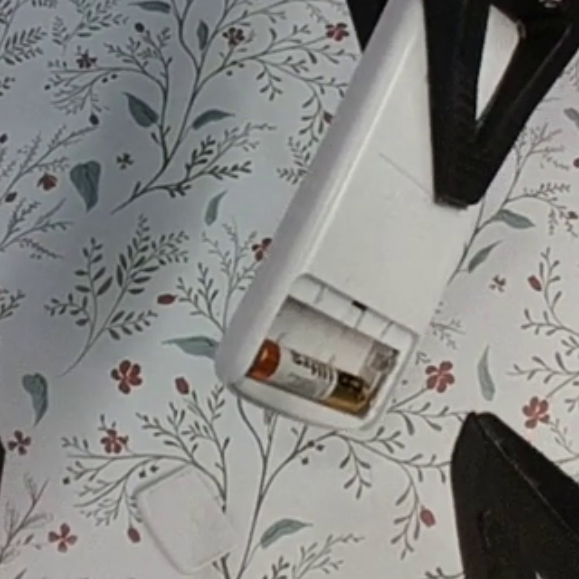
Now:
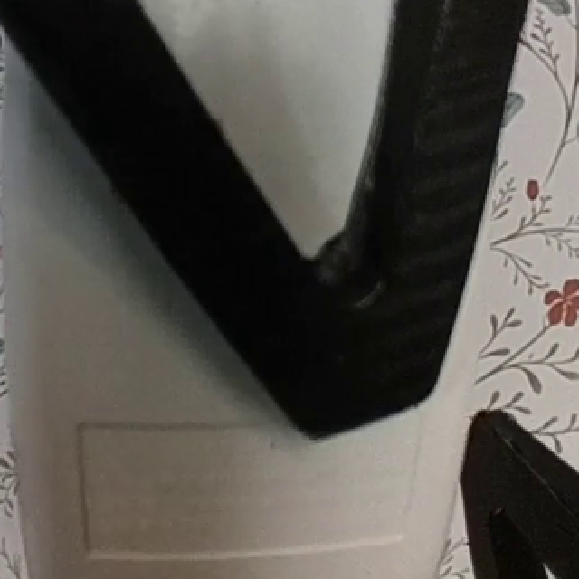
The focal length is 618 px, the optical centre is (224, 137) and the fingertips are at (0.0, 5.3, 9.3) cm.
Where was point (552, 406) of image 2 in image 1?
[420, 445]
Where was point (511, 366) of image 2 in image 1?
[396, 411]
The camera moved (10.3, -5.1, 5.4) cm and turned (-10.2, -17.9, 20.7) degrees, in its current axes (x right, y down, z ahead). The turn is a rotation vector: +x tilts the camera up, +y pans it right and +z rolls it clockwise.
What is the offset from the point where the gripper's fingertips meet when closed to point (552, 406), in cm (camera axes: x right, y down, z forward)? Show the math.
Same point in image 1: (420, 445)
Lens distortion: significant, but it mostly cancels in the depth
With the camera's turn undone = (420, 445) rotated by (10.2, 17.9, -20.7) degrees = (735, 229)
Disparity in x = 735 − 552 = 183 px
Pixels from centre = 735 − 224 = 511 px
Depth = (focal length × move right − pixels from centre × move ahead) / disparity = (618 × 10.3 − 511 × 5.4) / 183 = (6365.4 − 2759.4) / 183 = 3606 / 183 = 19.7 cm
Right of the camera ≈ 12.5 cm
Down from the camera ≈ 10.2 cm
From the fingertips = (right, down, depth) − fingertips = (12.5, 10.2, 19.7) − (0.0, 5.3, 9.3) = (12.5, 4.9, 10.4) cm
Between the fingers? no
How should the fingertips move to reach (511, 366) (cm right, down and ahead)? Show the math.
Same point in image 1: (396, 411)
Lens distortion: significant, but it mostly cancels in the depth
With the camera's turn undone = (396, 411) rotated by (10.2, 17.9, -20.7) degrees = (693, 202)
Disparity in x = 693 − 511 = 182 px
Pixels from centre = 693 − 224 = 469 px
Depth = (focal length × move right − pixels from centre × move ahead) / disparity = (618 × 10.3 − 469 × 5.4) / 182 = (6365.4 − 2532.6) / 182 = 3832.8 / 182 = 21.1 cm
Right of the camera ≈ 11.1 cm
Down from the camera ≈ 8.9 cm
From the fingertips = (right, down, depth) − fingertips = (11.1, 8.9, 21.1) − (0.0, 5.3, 9.3) = (11.1, 3.6, 11.8) cm
Between the fingers? no
